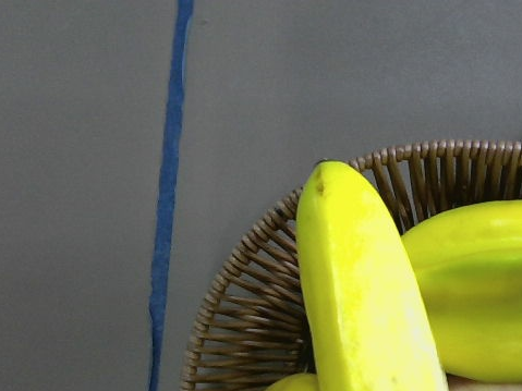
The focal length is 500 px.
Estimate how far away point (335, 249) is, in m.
0.164
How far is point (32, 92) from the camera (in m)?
0.284
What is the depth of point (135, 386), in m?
0.269
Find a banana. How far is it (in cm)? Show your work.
Position in the image: (384, 387)
Endpoints: (313, 352), (431, 336)
Span in the image = sqrt((431 - 313)^2 + (352 - 336)^2) = 119 px
Real span: about 3.8 cm
Distance = focal length * real span / span in the image = 500 * 3.8 / 119 = 16.0 cm
